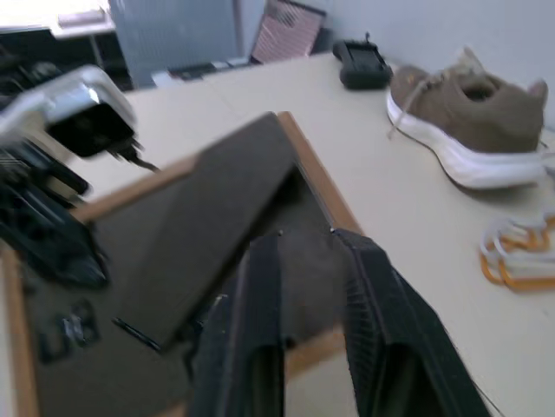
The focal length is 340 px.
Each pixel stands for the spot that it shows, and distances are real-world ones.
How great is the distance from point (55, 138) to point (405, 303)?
20.9 cm

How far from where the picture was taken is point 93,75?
0.20 m

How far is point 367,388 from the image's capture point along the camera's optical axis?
64 mm

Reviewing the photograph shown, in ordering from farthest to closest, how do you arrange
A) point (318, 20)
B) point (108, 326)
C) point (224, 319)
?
point (318, 20) > point (108, 326) > point (224, 319)

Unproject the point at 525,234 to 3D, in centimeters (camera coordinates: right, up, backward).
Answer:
(25.1, -2.7, -33.5)

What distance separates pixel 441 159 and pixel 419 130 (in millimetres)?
58

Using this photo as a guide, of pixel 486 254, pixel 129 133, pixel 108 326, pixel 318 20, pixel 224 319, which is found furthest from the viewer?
pixel 318 20

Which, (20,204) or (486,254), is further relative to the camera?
(486,254)

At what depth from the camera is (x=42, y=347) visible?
0.15 m

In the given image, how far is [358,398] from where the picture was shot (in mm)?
69

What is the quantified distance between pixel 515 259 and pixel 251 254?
33.3cm

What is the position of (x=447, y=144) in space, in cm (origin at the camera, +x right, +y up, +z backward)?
(21.6, 7.9, -42.2)

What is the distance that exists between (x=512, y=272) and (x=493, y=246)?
30 mm

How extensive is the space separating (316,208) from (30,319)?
0.14m

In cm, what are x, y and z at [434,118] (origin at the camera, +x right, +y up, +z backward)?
(20.7, 11.5, -43.7)

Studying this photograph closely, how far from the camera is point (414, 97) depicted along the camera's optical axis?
1.504ft

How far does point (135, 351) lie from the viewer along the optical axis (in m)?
0.15

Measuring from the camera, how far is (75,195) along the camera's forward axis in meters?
0.20

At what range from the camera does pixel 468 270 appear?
1.018 feet

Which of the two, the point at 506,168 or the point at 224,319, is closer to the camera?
the point at 224,319

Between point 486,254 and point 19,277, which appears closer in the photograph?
point 19,277

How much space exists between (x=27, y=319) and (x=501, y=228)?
394 millimetres

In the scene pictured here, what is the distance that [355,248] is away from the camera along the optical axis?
0.08 metres
